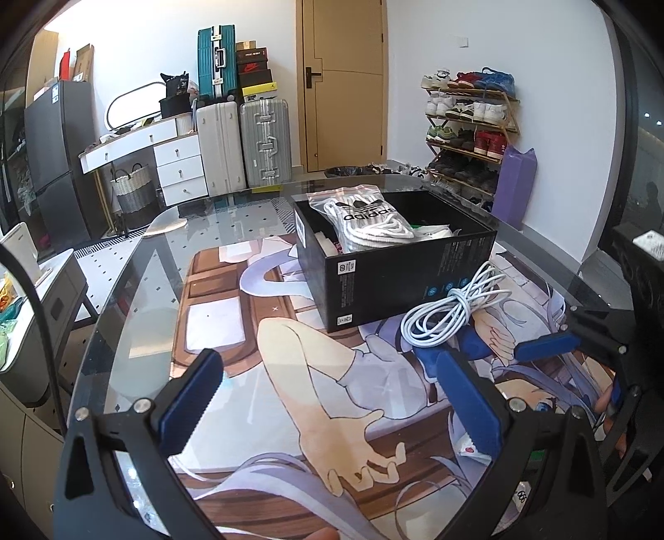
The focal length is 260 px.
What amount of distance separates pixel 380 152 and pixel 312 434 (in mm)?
2811

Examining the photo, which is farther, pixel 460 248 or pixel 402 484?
pixel 460 248

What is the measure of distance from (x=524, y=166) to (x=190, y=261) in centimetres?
155.6

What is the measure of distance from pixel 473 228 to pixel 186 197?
1.921 metres

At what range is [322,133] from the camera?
216.9cm

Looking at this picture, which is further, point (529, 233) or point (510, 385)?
point (529, 233)

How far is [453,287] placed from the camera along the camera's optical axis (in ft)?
0.763

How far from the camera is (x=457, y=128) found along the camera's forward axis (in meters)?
1.469

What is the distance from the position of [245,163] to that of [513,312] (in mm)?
1855

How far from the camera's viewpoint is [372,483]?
11.2cm

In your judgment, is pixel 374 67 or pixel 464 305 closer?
pixel 464 305

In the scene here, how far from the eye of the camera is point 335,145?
2.289 m

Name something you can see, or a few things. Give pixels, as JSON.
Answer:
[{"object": "bagged laces", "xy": [364, 220]}]

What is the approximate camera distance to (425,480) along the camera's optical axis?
10.9cm

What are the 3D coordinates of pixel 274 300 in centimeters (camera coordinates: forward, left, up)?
(24.5, 5.6, -2.4)

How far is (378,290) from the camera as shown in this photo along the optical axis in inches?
7.86

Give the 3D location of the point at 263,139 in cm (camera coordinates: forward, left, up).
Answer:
(157.2, 47.6, 96.1)

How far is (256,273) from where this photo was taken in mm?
282
